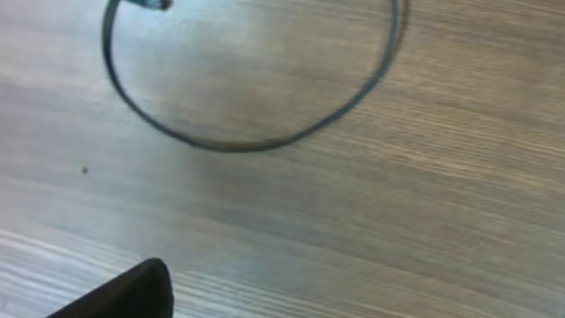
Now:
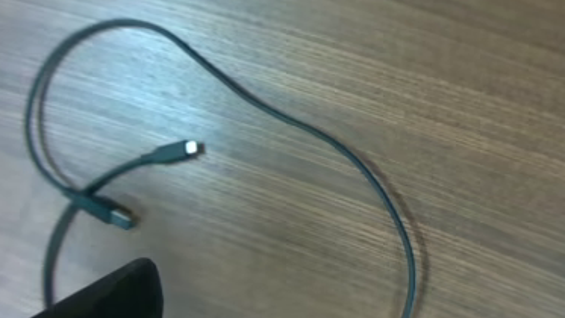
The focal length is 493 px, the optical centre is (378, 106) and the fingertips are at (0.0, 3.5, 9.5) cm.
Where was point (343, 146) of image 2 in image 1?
out of view
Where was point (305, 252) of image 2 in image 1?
[307, 1]
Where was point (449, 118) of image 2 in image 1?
out of view
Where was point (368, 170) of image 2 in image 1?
out of view
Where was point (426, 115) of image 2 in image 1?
out of view
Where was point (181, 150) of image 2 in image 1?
out of view
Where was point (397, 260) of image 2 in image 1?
out of view
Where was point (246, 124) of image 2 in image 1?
out of view
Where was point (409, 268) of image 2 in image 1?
out of view
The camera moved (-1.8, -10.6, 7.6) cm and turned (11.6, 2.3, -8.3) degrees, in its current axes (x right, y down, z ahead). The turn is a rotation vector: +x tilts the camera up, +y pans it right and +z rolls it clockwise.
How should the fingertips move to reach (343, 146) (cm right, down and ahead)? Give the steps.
Match in image 1: out of view, so can't triangulate
Depth by eye ≈ 31.0 cm
Right of the camera = (x − centre x) × depth ÷ focal length = (343 − 378) × 31.0 ÷ 493 = -2.2 cm
Down from the camera = (y − centre y) × depth ÷ focal length = (146 − 106) × 31.0 ÷ 493 = 2.5 cm
From the fingertips = (right, down, depth) − fingertips = (-2.2, 2.5, 31.0) − (0.0, 3.5, 9.5) = (-2.2, -1.0, 21.5) cm
Would closing now pinch that exact spot? no
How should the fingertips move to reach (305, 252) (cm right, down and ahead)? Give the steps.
Match in image 1: (307, 1)
Lens distortion: small
Without the rotation = (307, 1) rotated by (-11.6, -2.3, 8.3) degrees = (297, 91)
Disparity in y = 91 − 252 = -161 px
Pixels from centre = 91 − 106 = -15 px
Depth = (focal length × move down − pixels from centre × move ahead) ÷ disparity = (493 × (-10.6) − (-15) × 7.6) ÷ (-161) = (-5225.8 − (-114)) ÷ (-161) = -5111.8 ÷ (-161) = 31.8 cm
Right of the camera = (x − centre x) × depth ÷ focal length = (305 − 378) × 31.8 ÷ 493 = -4.7 cm
Down from the camera = (y − centre y) × depth ÷ focal length = (252 − 106) × 31.8 ÷ 493 = 9.4 cm
From the fingertips = (right, down, depth) − fingertips = (-4.7, 9.4, 31.8) − (0.0, 3.5, 9.5) = (-4.7, 5.9, 22.3) cm
Would closing now pinch that exact spot? no
